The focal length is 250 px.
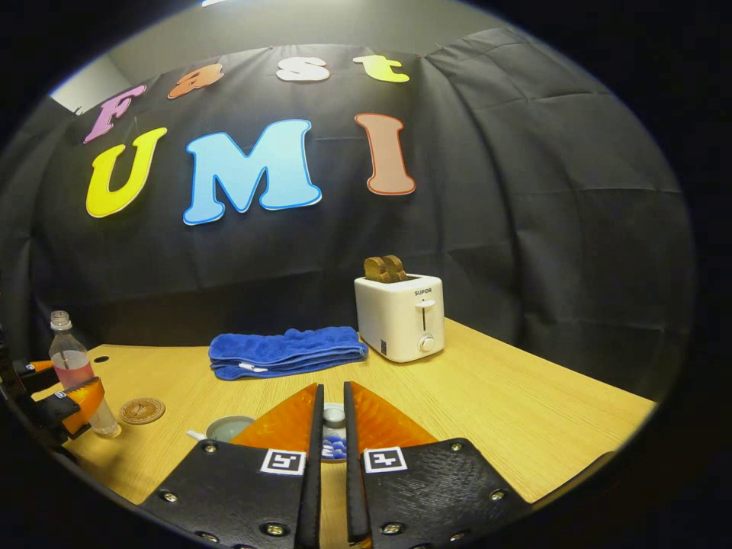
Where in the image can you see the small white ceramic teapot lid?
(334, 434)

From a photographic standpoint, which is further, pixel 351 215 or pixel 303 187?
pixel 351 215

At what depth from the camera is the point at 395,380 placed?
1.220 feet

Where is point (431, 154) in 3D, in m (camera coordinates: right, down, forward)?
(0.231, -0.445, 0.696)

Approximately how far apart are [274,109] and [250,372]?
0.802m

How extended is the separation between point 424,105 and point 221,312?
1.040 metres

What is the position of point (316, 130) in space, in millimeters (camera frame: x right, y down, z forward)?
(-123, -471, 578)

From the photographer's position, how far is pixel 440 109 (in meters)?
0.677

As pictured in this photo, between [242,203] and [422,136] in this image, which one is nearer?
[242,203]

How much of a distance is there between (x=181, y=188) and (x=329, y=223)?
16.62 inches

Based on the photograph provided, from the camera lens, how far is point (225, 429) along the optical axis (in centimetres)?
16.9

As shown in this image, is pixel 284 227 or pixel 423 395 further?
pixel 284 227

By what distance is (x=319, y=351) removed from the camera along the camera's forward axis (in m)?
0.453

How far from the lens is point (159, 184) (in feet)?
1.448

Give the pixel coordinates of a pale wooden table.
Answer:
(528, 397)

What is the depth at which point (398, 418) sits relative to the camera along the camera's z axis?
0.099m

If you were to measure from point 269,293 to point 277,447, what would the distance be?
1.773ft

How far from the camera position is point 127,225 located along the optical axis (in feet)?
1.359

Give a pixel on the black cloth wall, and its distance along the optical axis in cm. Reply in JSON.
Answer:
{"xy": [528, 229], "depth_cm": 56.7}

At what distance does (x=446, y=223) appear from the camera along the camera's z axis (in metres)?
0.707
